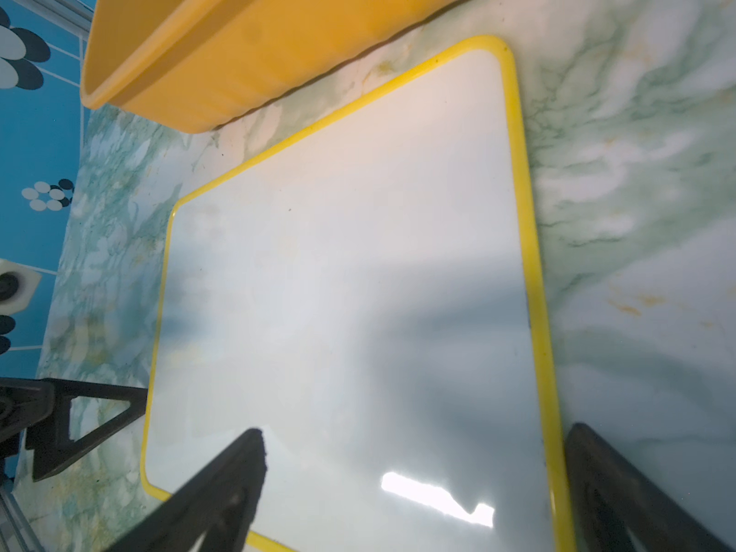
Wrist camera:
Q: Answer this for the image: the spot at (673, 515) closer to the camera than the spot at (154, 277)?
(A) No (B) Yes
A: B
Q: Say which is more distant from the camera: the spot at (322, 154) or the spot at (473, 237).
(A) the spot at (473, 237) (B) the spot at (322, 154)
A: B
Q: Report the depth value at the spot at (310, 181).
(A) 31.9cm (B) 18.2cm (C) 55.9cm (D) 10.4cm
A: B
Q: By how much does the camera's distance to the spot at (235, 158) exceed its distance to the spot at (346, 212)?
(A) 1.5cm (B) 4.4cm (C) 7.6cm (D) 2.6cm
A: C
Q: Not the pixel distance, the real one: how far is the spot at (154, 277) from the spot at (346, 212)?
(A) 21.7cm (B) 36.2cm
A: A
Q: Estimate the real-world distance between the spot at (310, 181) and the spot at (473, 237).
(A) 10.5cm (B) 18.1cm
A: A
